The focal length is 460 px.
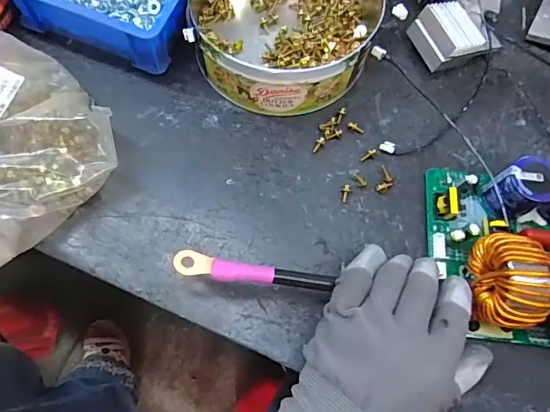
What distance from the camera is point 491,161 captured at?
0.372 m

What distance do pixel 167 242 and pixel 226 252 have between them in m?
0.044

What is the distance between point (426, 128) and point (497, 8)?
13.5cm

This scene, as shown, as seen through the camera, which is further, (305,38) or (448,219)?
(305,38)

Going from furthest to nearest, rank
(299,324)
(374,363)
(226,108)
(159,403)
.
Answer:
(159,403), (226,108), (299,324), (374,363)

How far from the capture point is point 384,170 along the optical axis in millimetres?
361

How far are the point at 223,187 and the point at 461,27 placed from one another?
0.231m

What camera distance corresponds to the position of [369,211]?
0.355 m

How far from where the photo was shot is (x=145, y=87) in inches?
14.78

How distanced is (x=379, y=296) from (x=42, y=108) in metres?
0.273

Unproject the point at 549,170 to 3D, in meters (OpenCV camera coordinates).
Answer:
(0.184, -0.025, 0.318)

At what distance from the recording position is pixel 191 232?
343 mm

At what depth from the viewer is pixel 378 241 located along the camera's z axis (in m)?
0.351

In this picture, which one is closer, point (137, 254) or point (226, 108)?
point (137, 254)

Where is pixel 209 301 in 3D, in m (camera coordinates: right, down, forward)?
(-0.047, 0.067, 0.328)

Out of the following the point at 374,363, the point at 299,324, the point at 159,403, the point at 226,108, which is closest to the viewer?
the point at 374,363

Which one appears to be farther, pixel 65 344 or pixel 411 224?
pixel 65 344

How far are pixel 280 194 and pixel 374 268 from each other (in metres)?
0.093

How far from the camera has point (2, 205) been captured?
0.318 metres

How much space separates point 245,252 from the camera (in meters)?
0.342

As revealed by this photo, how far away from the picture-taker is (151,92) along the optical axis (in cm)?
37.4

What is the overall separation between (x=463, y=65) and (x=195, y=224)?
0.268m

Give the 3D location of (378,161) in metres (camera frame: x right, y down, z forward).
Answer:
(0.081, -0.036, 0.366)
